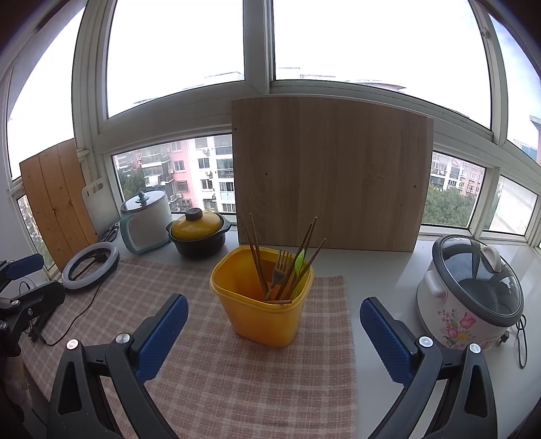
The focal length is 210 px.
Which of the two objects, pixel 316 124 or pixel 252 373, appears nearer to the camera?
pixel 252 373

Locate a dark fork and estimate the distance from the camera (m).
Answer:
(280, 268), 0.339 m

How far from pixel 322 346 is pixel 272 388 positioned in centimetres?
11.9

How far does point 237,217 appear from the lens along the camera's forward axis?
587 mm

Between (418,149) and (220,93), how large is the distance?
55.9 centimetres

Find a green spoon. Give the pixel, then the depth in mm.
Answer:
[299,263], 318 mm

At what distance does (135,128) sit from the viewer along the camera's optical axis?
52.6cm

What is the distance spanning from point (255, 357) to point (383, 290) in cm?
32.7

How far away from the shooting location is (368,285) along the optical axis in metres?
0.45

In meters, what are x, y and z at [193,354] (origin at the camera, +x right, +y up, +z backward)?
(-0.144, -0.220, -0.317)

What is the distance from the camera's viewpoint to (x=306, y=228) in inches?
22.48

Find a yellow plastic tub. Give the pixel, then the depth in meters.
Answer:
[262,307], 0.254 meters

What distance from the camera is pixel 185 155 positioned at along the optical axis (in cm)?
63.8

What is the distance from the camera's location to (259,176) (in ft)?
1.73

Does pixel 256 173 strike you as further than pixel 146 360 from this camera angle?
Yes

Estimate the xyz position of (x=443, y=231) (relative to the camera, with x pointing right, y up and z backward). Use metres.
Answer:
(0.667, 0.014, -0.607)

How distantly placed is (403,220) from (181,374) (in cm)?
65.5

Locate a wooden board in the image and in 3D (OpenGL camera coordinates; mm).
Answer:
(328, 176), at (142, 150, -501)

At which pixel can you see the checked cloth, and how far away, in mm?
(220, 378), 282 mm

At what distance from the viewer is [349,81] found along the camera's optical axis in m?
0.45

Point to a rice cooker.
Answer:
[470, 293]

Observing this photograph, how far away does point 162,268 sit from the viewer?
0.52 m

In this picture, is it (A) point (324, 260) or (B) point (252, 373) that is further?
(A) point (324, 260)
